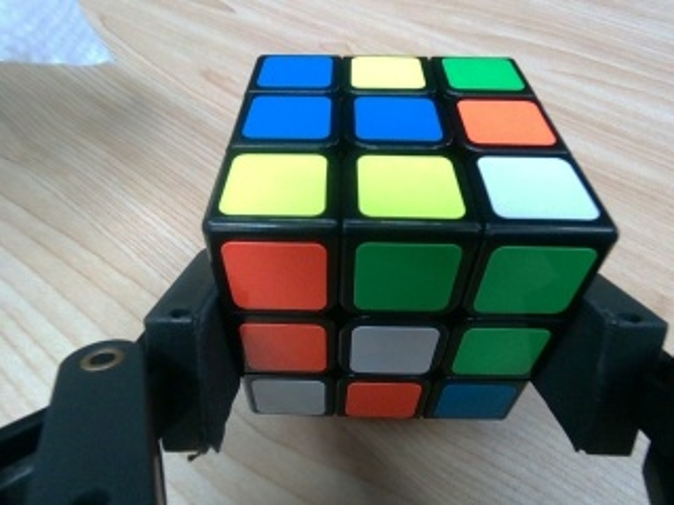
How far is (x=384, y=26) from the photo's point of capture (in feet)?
0.825

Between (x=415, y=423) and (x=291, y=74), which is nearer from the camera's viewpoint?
(x=291, y=74)

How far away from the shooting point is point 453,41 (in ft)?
0.794

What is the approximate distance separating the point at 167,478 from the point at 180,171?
0.372ft

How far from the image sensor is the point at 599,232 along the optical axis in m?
0.056

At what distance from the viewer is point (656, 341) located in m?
0.061

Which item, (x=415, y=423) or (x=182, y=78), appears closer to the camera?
(x=415, y=423)

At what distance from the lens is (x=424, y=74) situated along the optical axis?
0.082m

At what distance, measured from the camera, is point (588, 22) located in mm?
254

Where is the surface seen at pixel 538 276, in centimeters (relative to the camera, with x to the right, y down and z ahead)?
(2.7, 0.3, 6.2)

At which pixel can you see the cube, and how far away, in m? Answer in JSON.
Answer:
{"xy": [403, 230], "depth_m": 0.056}

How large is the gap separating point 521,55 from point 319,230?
0.224 metres

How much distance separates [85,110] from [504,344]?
0.687 ft

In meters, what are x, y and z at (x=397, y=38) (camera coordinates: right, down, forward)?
(0.032, -0.114, 0.243)

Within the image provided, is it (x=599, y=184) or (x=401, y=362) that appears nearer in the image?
(x=401, y=362)

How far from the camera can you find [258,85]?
0.078 meters

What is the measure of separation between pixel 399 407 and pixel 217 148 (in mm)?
139

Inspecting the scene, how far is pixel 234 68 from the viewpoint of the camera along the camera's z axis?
0.227 meters
